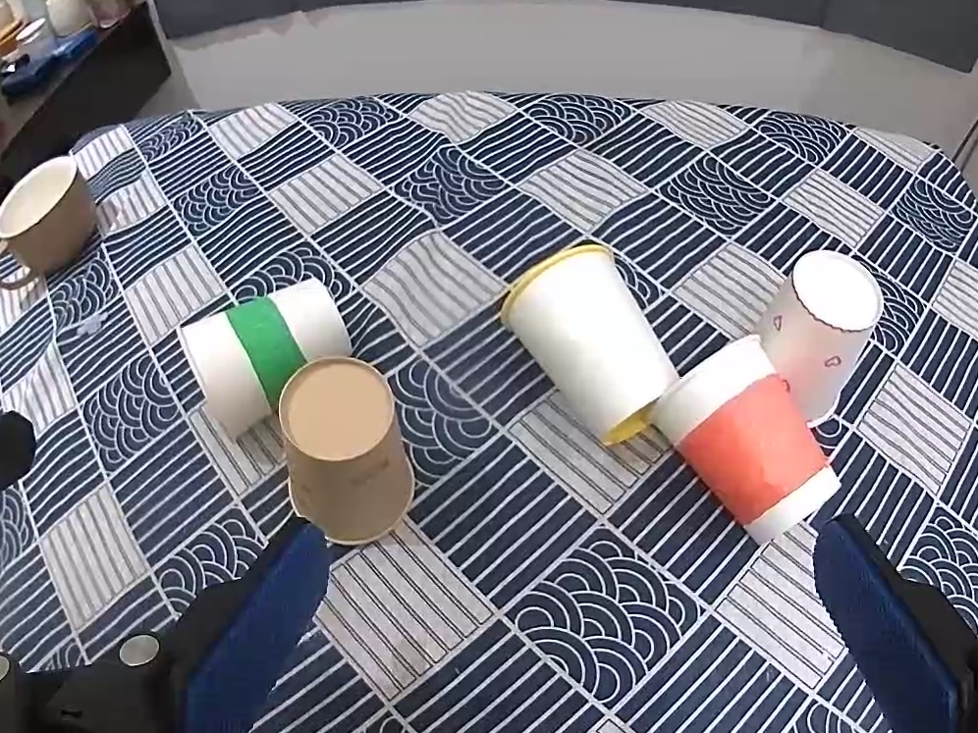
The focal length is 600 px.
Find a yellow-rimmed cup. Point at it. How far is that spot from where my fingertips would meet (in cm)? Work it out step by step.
Where the fingertips would meet: pixel (568, 514), depth ≈ 12.9 cm
Yellow-rimmed cup: pixel (572, 309), depth ≈ 30.7 cm
Ahead = object depth − fingertip depth = 30.7 − 12.9 = 17.8 cm
Right of the fingertips ≈ 0.4 cm
Down from the fingertips ≈ -5.7 cm
Distance = √(ahead² + right² + down²) = √(17.8² + 0.4² + (-5.7)²) = 18.7 cm
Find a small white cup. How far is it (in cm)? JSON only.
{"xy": [823, 314], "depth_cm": 27.8}
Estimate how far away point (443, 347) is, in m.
0.365
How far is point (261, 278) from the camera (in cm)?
39.4
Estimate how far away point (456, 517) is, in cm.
30.5
